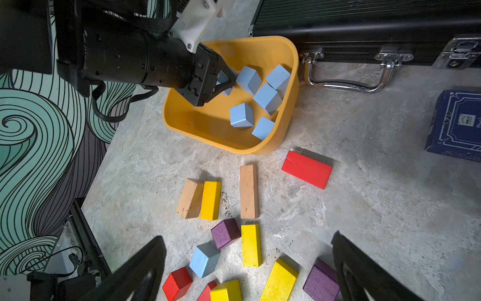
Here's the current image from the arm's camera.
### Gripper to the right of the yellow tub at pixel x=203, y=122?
yes

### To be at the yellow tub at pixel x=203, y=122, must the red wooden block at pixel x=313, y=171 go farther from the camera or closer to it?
farther

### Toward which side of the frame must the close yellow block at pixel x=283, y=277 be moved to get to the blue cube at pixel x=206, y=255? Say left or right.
left

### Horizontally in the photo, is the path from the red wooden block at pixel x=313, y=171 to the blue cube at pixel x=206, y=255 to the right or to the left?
left

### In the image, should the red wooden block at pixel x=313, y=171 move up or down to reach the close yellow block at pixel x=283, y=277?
down

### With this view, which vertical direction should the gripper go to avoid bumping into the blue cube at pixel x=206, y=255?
up

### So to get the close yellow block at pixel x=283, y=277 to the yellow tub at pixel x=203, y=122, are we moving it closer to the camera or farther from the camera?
farther

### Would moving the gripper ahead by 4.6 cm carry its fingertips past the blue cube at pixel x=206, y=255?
no

